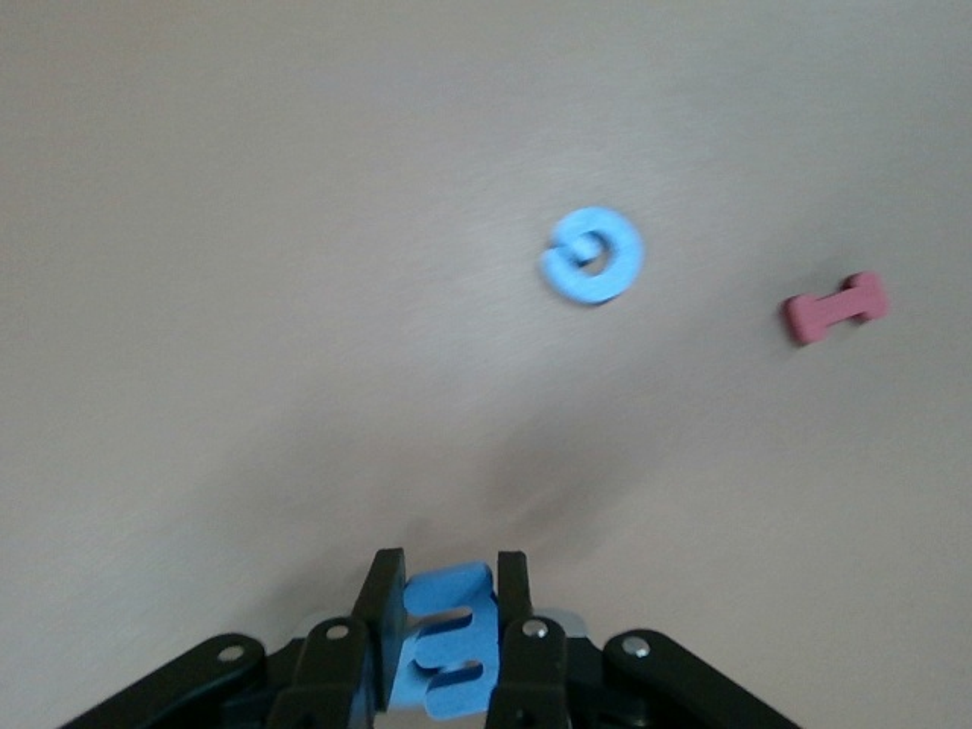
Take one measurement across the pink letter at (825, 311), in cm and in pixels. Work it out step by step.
Actual size ~ 3.5 cm
Endpoints: (785, 327), (883, 289)
Size in pixels = sqrt((883 - 785)**2 + (327 - 289)**2) = 105 px
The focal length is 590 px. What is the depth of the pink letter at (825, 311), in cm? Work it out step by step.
Depth = focal length * actual size / size in pixels = 590 * 3.5 / 105 = 19.7 cm
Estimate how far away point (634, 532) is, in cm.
20.5
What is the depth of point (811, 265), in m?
0.208
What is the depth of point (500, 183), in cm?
20.5
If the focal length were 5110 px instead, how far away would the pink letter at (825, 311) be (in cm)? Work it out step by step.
Depth = focal length * actual size / size in pixels = 5110 * 3.5 / 105 = 170.3 cm
